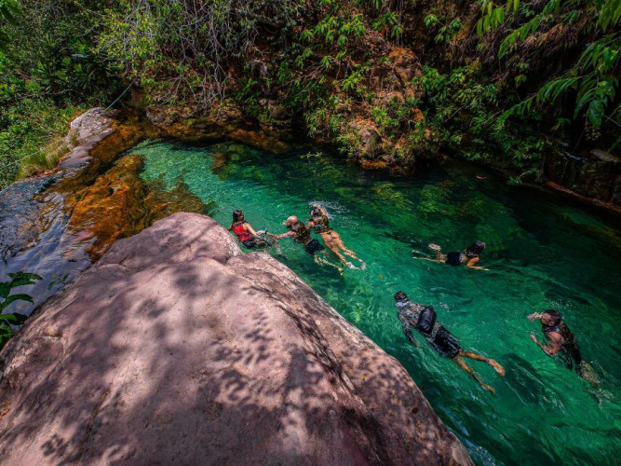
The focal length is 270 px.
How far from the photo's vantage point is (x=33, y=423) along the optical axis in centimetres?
212

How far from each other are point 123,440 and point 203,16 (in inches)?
421

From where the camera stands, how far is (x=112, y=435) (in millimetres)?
1935

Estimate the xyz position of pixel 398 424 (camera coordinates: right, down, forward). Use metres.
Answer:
(0.84, 1.84, 2.59)

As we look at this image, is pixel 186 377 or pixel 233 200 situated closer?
pixel 186 377

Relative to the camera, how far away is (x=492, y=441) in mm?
3567

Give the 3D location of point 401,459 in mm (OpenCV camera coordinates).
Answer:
(793, 1968, 2336)

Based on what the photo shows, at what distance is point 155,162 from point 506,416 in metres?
11.8

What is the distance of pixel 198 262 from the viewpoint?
10.4 ft

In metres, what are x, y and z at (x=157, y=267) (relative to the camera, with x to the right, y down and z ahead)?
(-1.86, 0.43, 3.30)

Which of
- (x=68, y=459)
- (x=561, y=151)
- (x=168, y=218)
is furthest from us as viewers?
(x=561, y=151)

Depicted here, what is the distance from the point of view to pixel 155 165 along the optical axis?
9.90 meters

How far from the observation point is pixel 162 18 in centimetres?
827

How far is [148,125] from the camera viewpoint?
11699 millimetres

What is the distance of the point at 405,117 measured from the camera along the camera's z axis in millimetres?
9854

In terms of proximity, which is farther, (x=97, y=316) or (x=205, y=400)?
(x=97, y=316)

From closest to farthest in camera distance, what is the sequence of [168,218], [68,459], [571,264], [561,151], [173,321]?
[68,459] → [173,321] → [168,218] → [571,264] → [561,151]

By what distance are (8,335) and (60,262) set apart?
192cm

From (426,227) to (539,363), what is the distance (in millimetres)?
3986

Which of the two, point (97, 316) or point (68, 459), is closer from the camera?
point (68, 459)

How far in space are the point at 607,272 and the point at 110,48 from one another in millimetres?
15208

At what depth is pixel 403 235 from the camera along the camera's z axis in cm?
746

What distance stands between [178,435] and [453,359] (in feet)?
13.6
